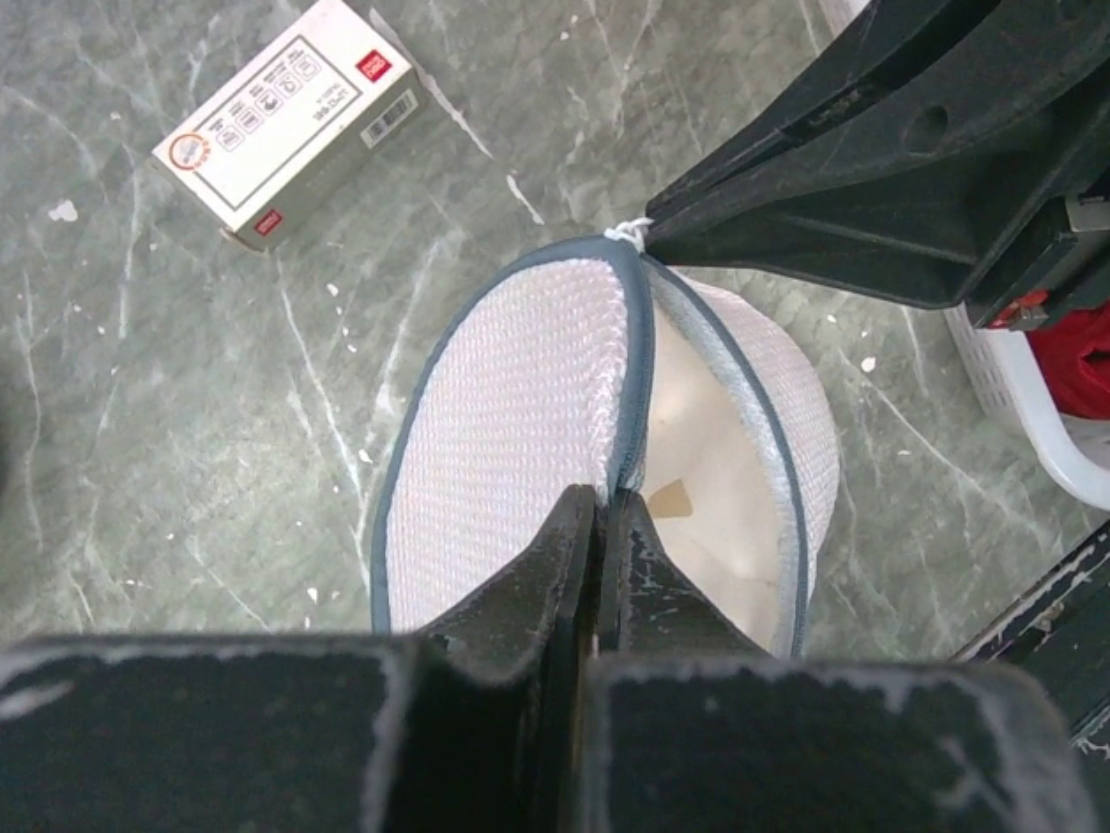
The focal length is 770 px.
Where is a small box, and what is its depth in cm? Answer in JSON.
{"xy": [287, 129], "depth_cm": 34.0}
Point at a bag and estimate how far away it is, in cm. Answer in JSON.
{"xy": [614, 381], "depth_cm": 16.3}
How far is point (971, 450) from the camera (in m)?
0.373
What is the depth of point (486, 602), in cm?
8.9
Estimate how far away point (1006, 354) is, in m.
0.272
